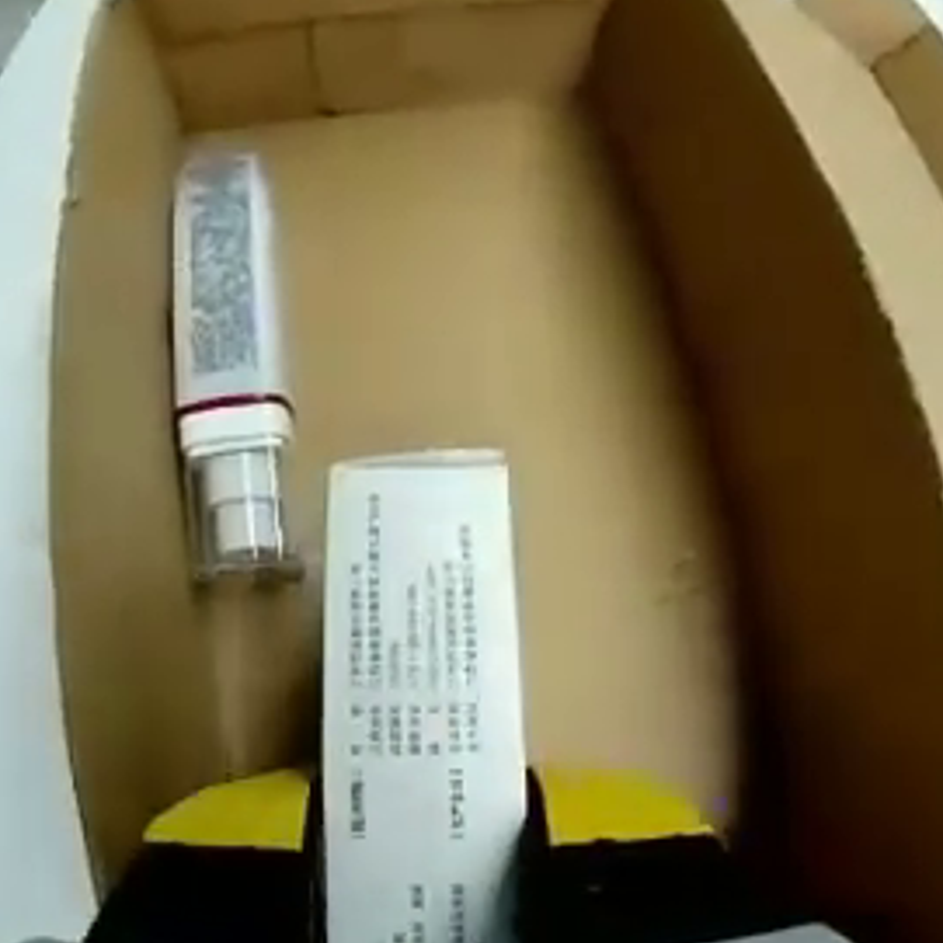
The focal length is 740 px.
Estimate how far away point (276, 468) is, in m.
0.175
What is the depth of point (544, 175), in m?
0.228
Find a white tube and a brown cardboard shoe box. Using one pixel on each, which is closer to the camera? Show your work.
White tube: pixel (231, 377), depth ≈ 17.3 cm
Brown cardboard shoe box: pixel (655, 227), depth ≈ 21.1 cm
Comparison: 17.3 < 21.1
Closer to the camera: white tube
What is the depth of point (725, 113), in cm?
15.8
